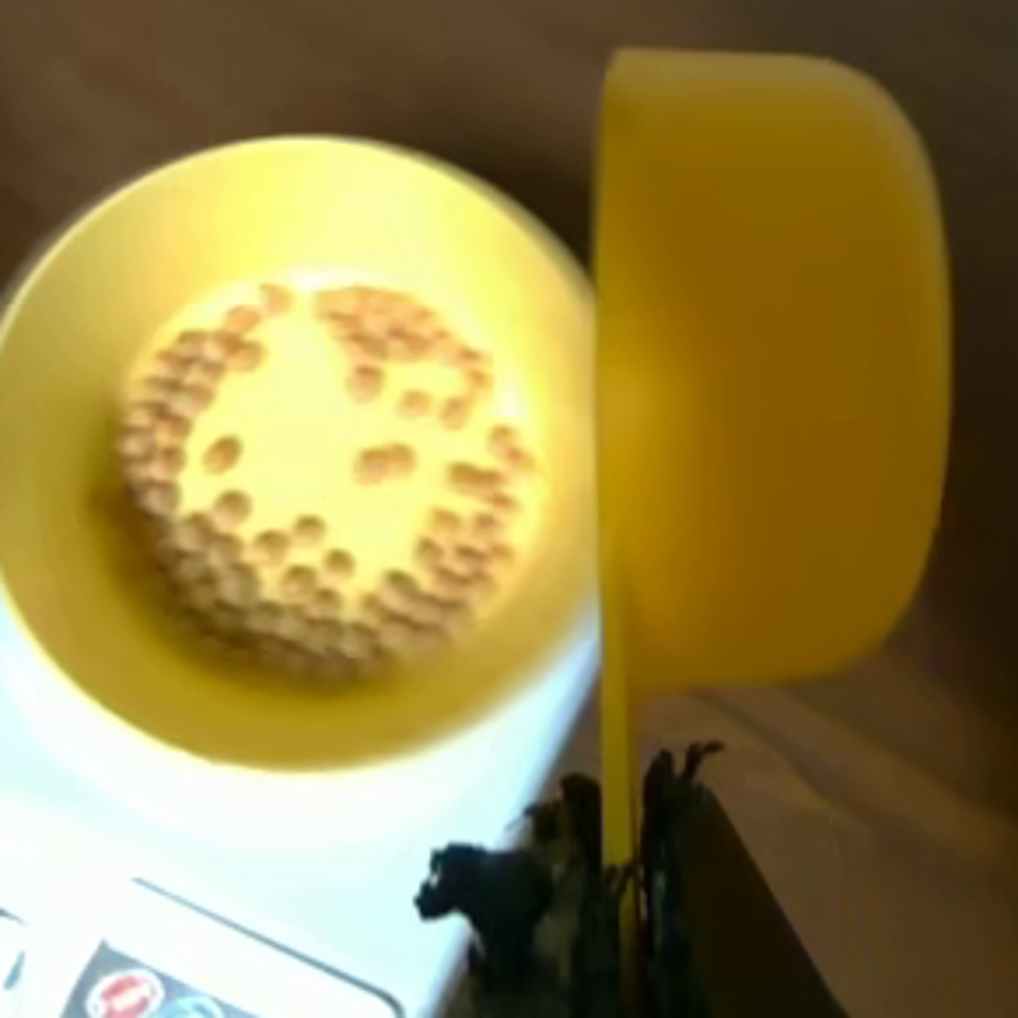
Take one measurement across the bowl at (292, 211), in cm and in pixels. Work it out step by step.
Physical size ≈ 11.5 cm
Edge pixels: (279, 141), (279, 767)
Apparent size = 767 − 141 = 626 px
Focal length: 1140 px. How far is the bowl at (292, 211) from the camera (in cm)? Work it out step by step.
Distance = focal length × physical size / apparent size = 1140 × 11.5 / 626 = 20.9 cm
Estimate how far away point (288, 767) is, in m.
0.197
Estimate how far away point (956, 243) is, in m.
0.337
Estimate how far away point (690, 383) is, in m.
0.090
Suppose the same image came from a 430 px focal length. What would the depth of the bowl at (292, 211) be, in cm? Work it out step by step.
Distance = focal length × physical size / apparent size = 430 × 11.5 / 626 = 7.9 cm
